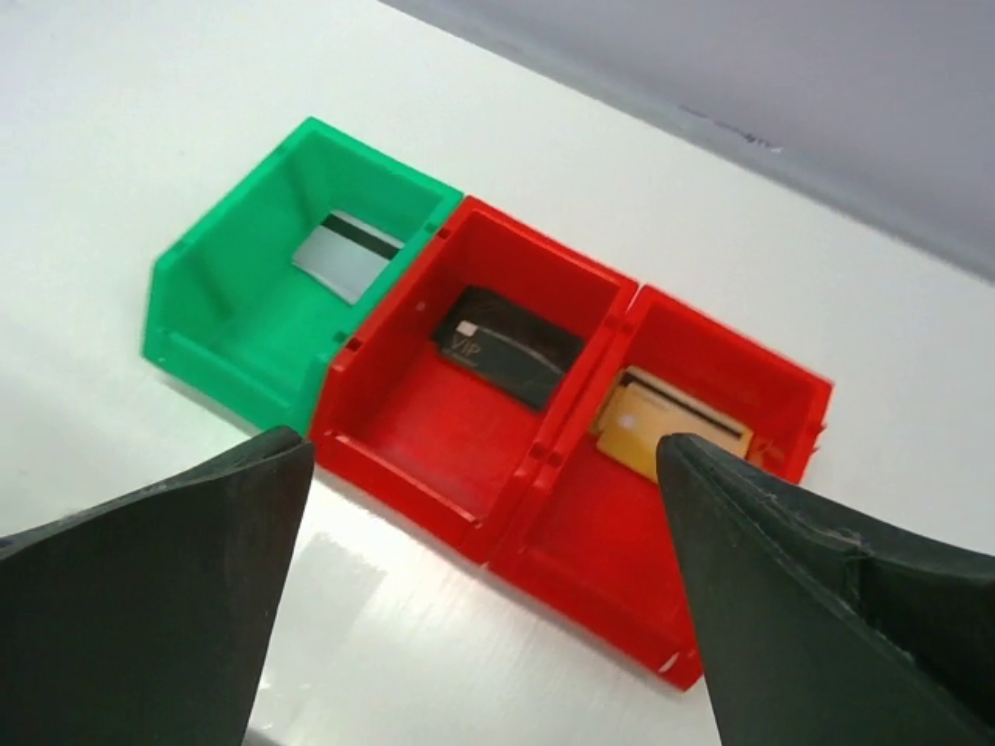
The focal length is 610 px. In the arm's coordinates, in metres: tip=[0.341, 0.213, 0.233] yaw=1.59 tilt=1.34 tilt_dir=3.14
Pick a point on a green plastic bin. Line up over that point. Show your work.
Green plastic bin: pixel (243, 325)
Going straight down, the gripper lands at: (457, 578)
Offset right in the image ≈ -0.148 m
Offset up in the image ≈ 0.159 m
Image right, in the arm's axes = (cos(yaw), sin(yaw)) = (cos(1.59), sin(1.59)) = (-0.019, 1.000)
Image up, in the arm's axes = (-sin(yaw), cos(yaw)) = (-1.000, -0.019)
Move = offset right × image right + offset up × image up = -0.148 × (-0.019, 1.000) + 0.159 × (-1.000, -0.019) = (-0.156, -0.151) m
Goal = tip + move = (0.341, 0.213) + (-0.156, -0.151) = (0.185, 0.062) m
Distance to move = √((-0.156)² + (-0.151)²) = 0.217 m
Lined up already (within 0.02 m)? 0.217 ≥ 0.02, so no
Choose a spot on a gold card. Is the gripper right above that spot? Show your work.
Gold card: pixel (644, 411)
Going straight down, the gripper lands at: (457, 578)
Offset right in the image ≈ 0.116 m
Offset up in the image ≈ 0.101 m
Image right, in the arm's axes = (cos(yaw), sin(yaw)) = (cos(1.59), sin(1.59)) = (-0.019, 1.000)
Image up, in the arm's axes = (-sin(yaw), cos(yaw)) = (-1.000, -0.019)
Move = offset right × image right + offset up × image up = 0.116 × (-0.019, 1.000) + 0.101 × (-1.000, -0.019) = (-0.103, 0.114) m
Goal = tip + move = (0.341, 0.213) + (-0.103, 0.114) = (0.238, 0.327) m
Distance to move = √((-0.103)² + 0.114²) = 0.154 m
Lined up (within 0.02 m)? 0.154 ≥ 0.02, so no
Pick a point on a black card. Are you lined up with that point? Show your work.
Black card: pixel (509, 345)
Going straight down, the gripper lands at: (457, 578)
Offset right in the image ≈ 0.031 m
Offset up in the image ≈ 0.148 m
Image right, in the arm's axes = (cos(yaw), sin(yaw)) = (cos(1.59), sin(1.59)) = (-0.019, 1.000)
Image up, in the arm's axes = (-sin(yaw), cos(yaw)) = (-1.000, -0.019)
Move = offset right × image right + offset up × image up = 0.031 × (-0.019, 1.000) + 0.148 × (-1.000, -0.019) = (-0.149, 0.028) m
Goal = tip + move = (0.341, 0.213) + (-0.149, 0.028) = (0.192, 0.241) m
Distance to move = √((-0.149)² + 0.028²) = 0.152 m
Lined up (within 0.02 m)? 0.152 ≥ 0.02, so no
